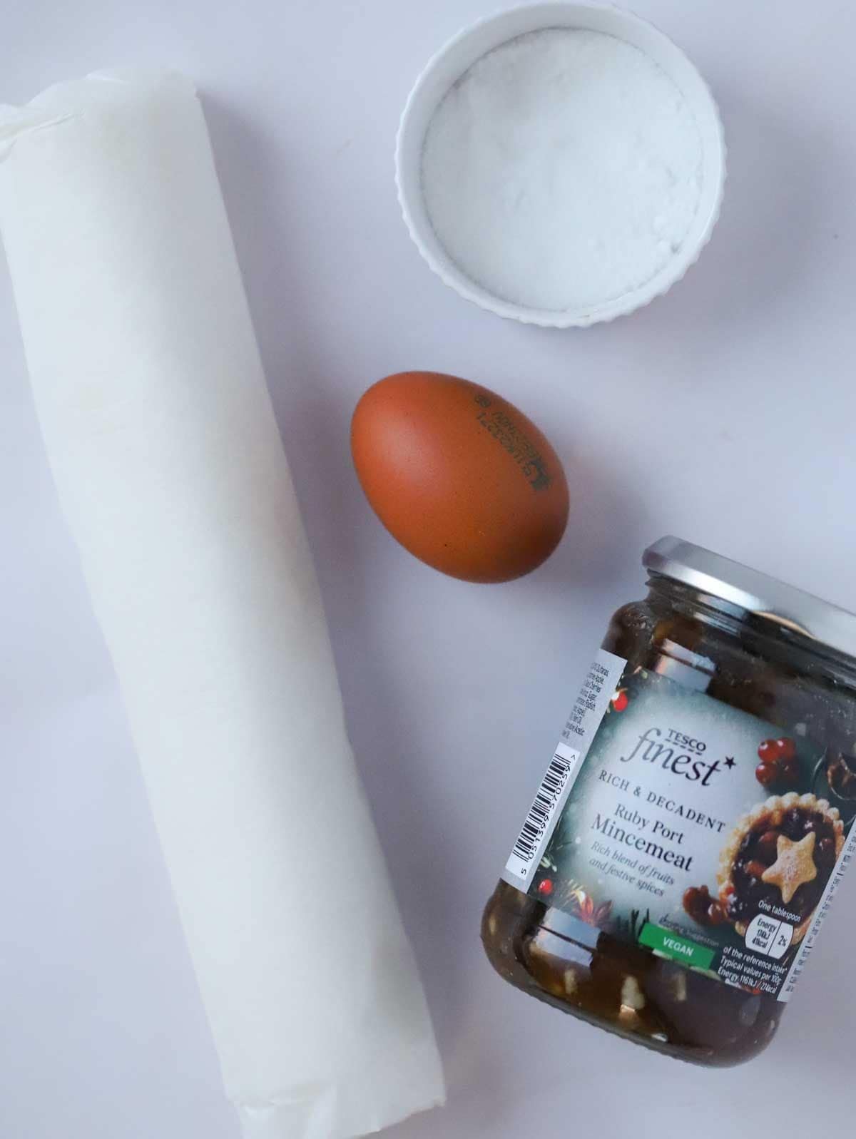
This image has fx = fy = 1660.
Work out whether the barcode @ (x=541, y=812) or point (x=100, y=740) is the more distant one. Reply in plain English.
Of the barcode @ (x=541, y=812) and point (x=100, y=740), the one with the larger depth is point (x=100, y=740).

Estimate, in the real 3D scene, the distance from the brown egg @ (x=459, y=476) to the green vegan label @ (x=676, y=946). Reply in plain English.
A string stretched from the brown egg @ (x=459, y=476) to the green vegan label @ (x=676, y=946) would measure 11.2 cm.

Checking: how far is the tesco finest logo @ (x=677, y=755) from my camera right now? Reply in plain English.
The tesco finest logo @ (x=677, y=755) has a depth from the camera of 35.0 cm.

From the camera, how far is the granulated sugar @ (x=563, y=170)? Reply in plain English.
The granulated sugar @ (x=563, y=170) is at a depth of 40.1 cm.

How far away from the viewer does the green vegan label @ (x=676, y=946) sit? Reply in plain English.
The range from the camera to the green vegan label @ (x=676, y=946) is 35.3 cm.

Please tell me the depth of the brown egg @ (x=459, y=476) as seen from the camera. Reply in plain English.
Measured from the camera, the brown egg @ (x=459, y=476) is 37.0 cm away.

